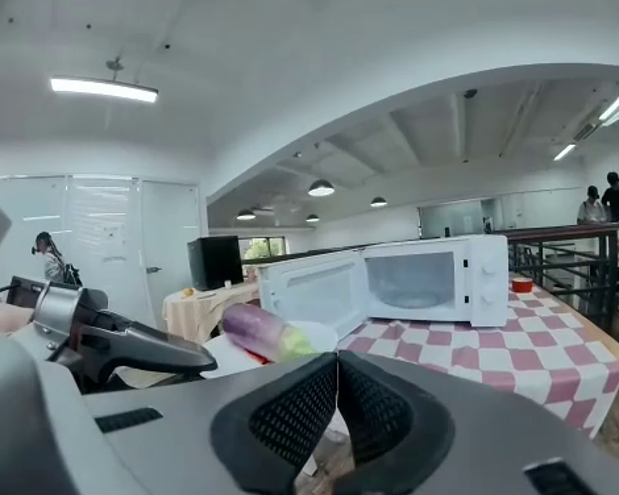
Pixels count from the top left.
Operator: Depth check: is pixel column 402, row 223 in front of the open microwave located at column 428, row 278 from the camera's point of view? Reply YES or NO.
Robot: NO.
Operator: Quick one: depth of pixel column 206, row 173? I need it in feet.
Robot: 10.9
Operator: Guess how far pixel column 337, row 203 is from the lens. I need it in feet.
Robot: 21.4
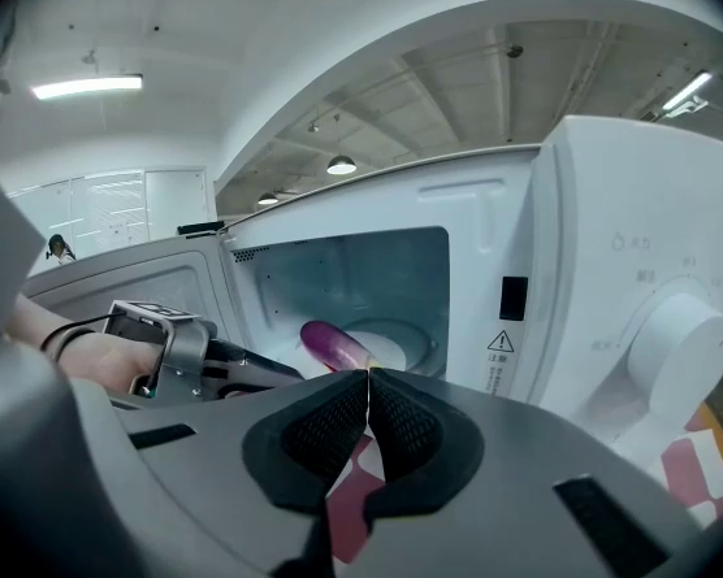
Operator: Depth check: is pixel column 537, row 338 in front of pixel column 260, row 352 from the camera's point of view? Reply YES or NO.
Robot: YES.
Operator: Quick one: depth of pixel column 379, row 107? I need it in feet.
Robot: 9.0
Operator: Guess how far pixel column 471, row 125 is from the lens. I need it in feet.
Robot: 10.1
